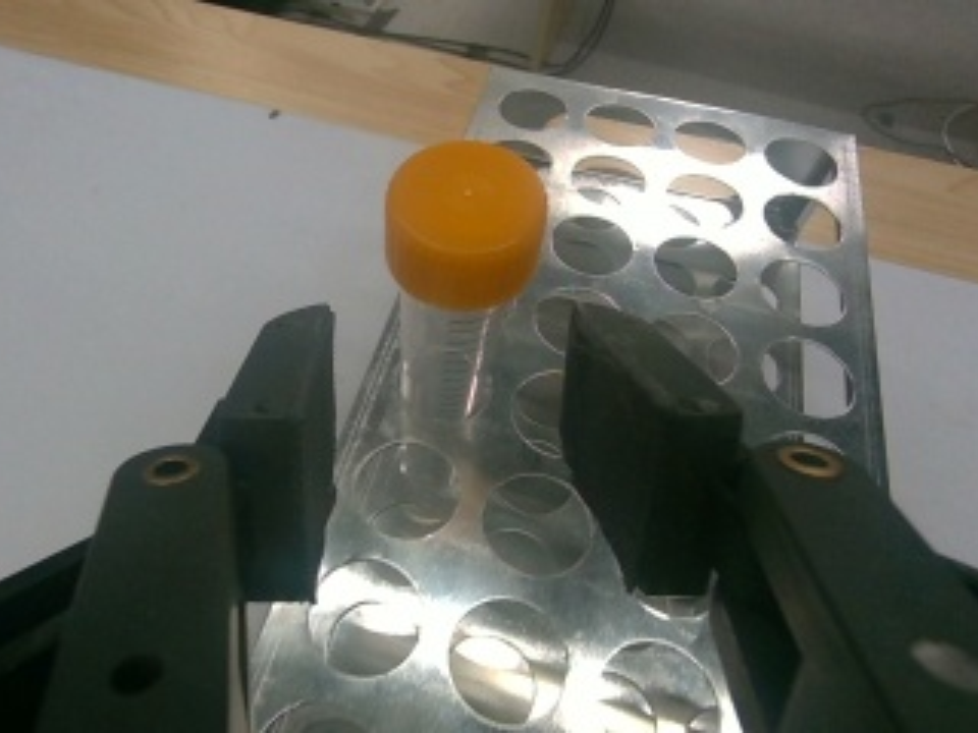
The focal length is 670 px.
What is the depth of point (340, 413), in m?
0.209
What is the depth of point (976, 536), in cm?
19.4
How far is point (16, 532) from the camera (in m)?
0.189
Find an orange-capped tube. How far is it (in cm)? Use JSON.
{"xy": [463, 200], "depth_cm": 8.4}
